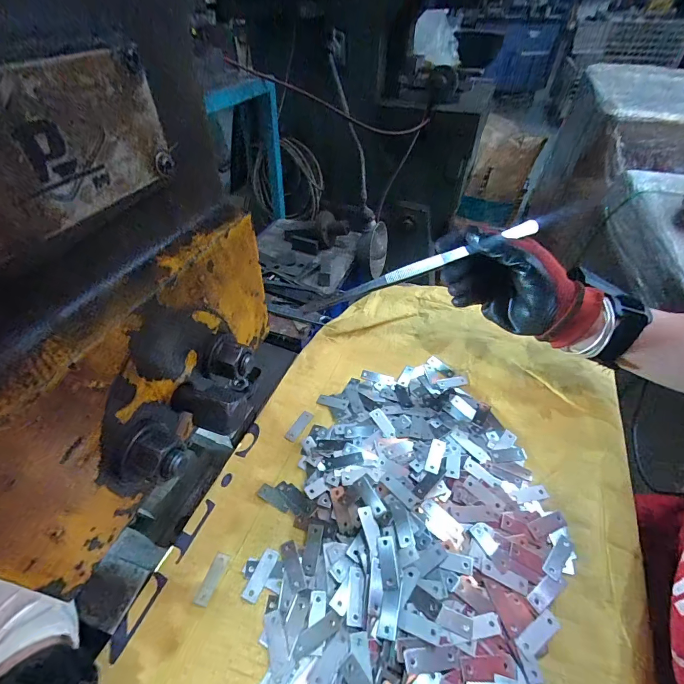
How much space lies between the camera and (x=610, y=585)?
0.865ft

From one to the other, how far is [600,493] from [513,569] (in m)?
0.11

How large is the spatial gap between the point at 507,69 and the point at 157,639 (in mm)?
2732

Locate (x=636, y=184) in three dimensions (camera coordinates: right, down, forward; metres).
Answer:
(0.767, -0.409, 0.938)

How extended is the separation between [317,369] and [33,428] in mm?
314

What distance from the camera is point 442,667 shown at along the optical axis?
230 millimetres

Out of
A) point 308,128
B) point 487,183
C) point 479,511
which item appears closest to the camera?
point 479,511

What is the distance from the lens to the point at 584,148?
49.52 inches

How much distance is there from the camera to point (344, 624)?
0.25 metres

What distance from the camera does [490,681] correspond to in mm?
230

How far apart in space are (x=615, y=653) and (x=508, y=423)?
0.18 metres

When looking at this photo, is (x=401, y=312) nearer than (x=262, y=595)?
No

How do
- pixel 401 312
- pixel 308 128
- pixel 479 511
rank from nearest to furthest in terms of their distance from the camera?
pixel 479 511
pixel 401 312
pixel 308 128

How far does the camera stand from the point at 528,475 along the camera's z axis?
0.33 metres

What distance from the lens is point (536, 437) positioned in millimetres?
354

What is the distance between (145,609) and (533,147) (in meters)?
1.66

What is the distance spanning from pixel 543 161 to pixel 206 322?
1.64 m

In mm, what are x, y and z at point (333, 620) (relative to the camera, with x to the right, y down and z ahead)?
(-6, 192, 248)

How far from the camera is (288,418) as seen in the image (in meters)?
0.37

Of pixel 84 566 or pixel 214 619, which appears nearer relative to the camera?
pixel 84 566

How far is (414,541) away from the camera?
0.28 m

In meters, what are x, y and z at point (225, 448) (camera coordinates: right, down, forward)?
(-0.114, 0.104, 0.352)

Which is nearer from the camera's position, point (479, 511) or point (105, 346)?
point (105, 346)
